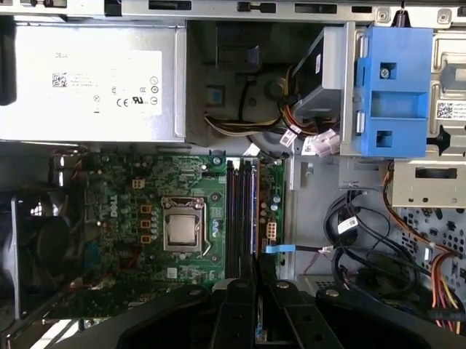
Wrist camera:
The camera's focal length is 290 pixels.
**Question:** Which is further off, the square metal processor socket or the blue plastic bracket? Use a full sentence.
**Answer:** Out of the square metal processor socket and the blue plastic bracket, the one further from the camera is the square metal processor socket.

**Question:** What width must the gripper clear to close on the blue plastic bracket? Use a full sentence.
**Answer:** The width across the blue plastic bracket works out to 4.5 centimeters.

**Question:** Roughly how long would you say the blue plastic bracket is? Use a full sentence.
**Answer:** From one end to the other, the blue plastic bracket is roughly 8.1 centimeters.

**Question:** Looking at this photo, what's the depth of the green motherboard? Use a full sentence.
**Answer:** As far as I can tell, the green motherboard is 34.6 centimeters from the camera.

